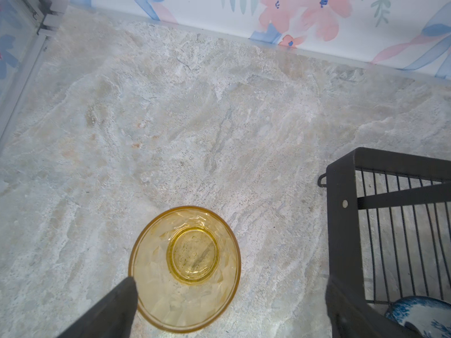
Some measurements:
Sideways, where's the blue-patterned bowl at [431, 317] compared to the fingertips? Right 21.3 cm.
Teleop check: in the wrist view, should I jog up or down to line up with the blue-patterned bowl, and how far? Down 12.7 cm.
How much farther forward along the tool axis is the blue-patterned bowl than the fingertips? Around 5.5 cm.
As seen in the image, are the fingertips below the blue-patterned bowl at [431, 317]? No.
